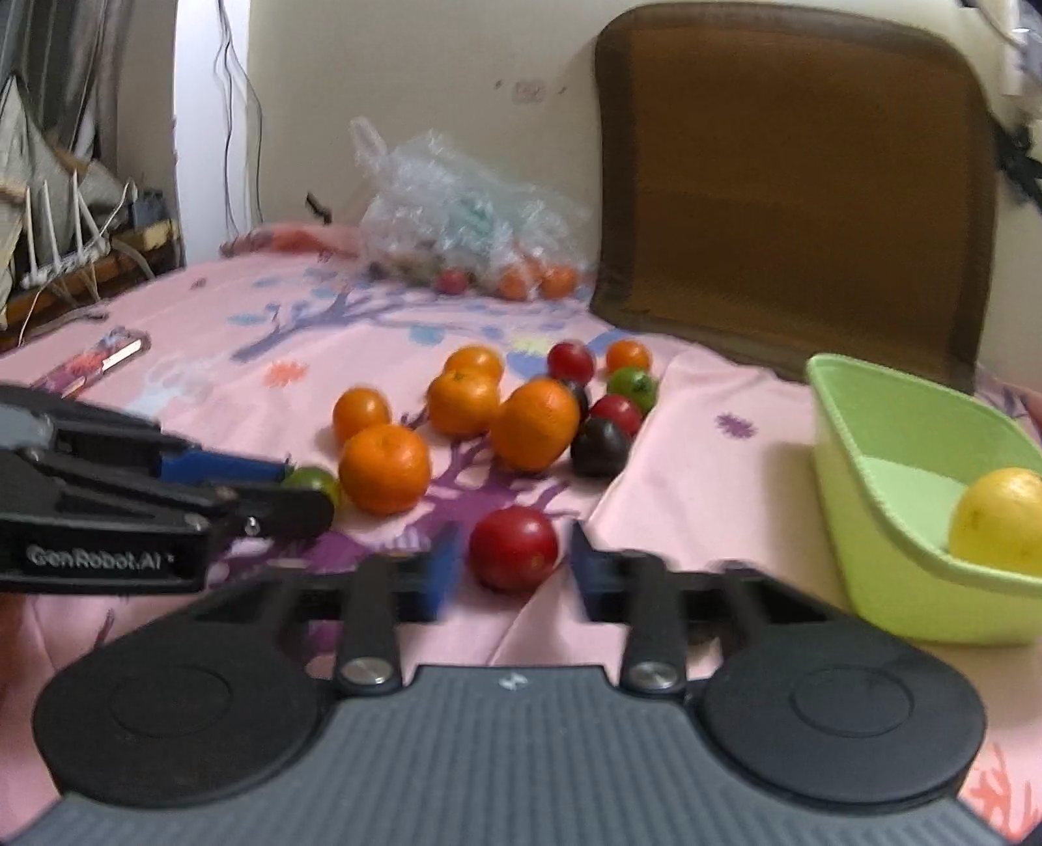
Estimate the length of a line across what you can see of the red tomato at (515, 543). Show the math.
Actual size ≈ 3.1 cm
Edge pixels: (507, 595), (521, 505)
Apparent size = sqrt((521 - 507)^2 + (595 - 505)^2) = 91 px
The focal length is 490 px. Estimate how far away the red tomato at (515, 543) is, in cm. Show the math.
Distance = focal length * actual size / apparent size = 490 * 3.1 / 91 = 16.7 cm
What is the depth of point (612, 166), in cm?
41.6
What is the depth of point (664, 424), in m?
0.251
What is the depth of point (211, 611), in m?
0.065
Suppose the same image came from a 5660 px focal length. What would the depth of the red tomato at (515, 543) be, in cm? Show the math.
Distance = focal length * actual size / apparent size = 5660 * 3.1 / 91 = 192.8 cm
